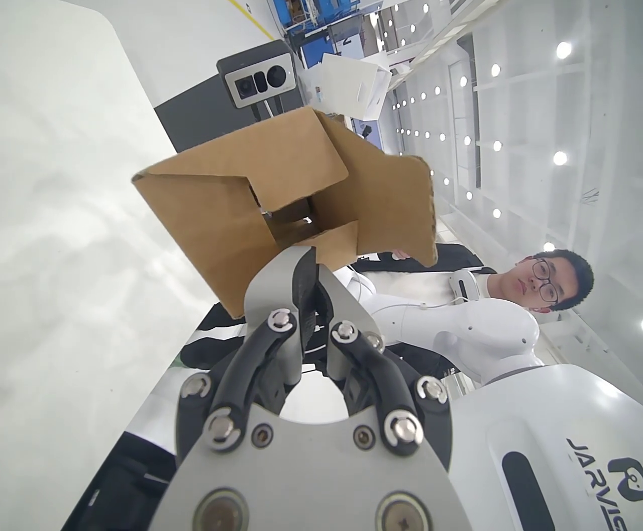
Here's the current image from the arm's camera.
the point at (475, 477) depth (inches):
8.1
viewer distance to the point at (156, 293) (inches):
16.3
the point at (156, 293) ↔ the point at (411, 414) distance (inches):
18.3
